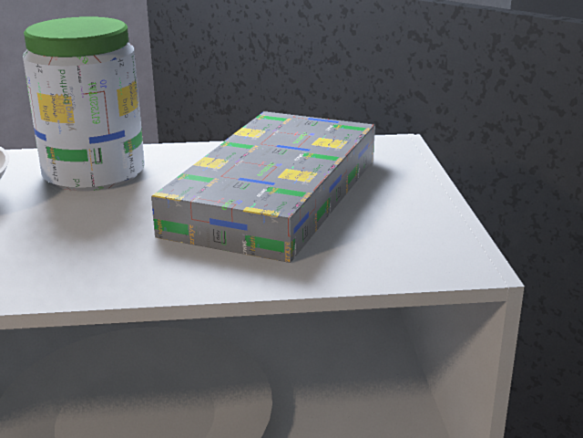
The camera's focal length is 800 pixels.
Please determine whether the point at 311,337 is closer to the camera than the box seen at 265,186.
(A) No
(B) Yes
(A)
Report the depth value at the jar seen at 84,102.
(A) 62.5 cm
(B) 111.1 cm
(A)
How far does the point at 55,31 lie from the point of view of this shot?
(A) 8.3 cm
(B) 62.7 cm
(C) 16.3 cm
(D) 32.0 cm
(B)
From the camera, how far is the point at 74,336?
(A) 162.8 cm
(B) 82.1 cm
(B)
The point at 301,327 is it farther from camera than the point at 515,302?
(A) No
(B) Yes
(B)
What distance is there between the box seen at 265,186 and the jar seen at 84,102?
(A) 25.6 cm
(B) 16.4 cm
(B)
I want to know how far the point at 152,298 is from the camera.
(A) 151.0 cm
(B) 87.7 cm
(C) 50.9 cm
(C)
